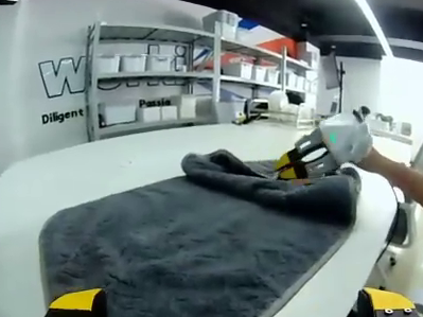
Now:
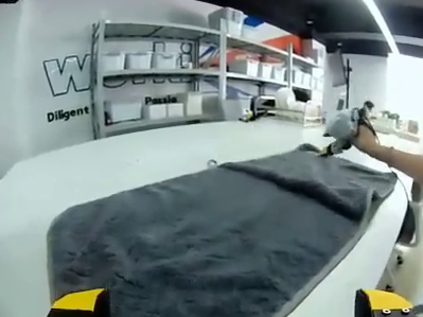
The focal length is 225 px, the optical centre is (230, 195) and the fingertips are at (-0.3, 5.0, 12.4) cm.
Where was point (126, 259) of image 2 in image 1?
[119, 259]
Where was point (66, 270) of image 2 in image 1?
[60, 272]
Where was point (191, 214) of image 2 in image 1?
[182, 215]
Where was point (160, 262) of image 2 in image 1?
[152, 262]
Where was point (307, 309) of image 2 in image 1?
[296, 305]
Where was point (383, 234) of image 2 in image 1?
[371, 234]
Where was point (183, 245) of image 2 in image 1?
[175, 245]
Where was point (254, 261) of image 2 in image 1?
[244, 260]
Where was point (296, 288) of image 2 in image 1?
[285, 286]
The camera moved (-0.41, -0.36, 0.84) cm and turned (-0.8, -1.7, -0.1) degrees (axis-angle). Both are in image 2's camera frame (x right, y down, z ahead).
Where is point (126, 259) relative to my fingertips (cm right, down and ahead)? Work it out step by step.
Same point in image 1: (119, 259)
Lens distortion: too large to triangulate
Estimated depth ≈ 20.9 cm
Right of the camera ≈ -10.9 cm
Down from the camera ≈ 6.6 cm
From the fingertips = (right, down, depth) − fingertips = (-10.9, 6.6, 20.9) − (-0.3, 5.0, 12.4) = (-10.6, 1.6, 8.5) cm
Is that point where the fingertips would close? no
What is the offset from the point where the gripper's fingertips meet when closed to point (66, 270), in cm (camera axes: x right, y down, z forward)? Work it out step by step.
Same point in image 1: (60, 272)
Lens distortion: too large to triangulate
Estimated depth ≈ 18.1 cm
Right of the camera ≈ -17.4 cm
Down from the camera ≈ 8.0 cm
From the fingertips = (right, down, depth) − fingertips = (-17.4, 8.0, 18.1) − (-0.3, 5.0, 12.4) = (-17.1, 3.0, 5.7) cm
Is that point where the fingertips would close? no
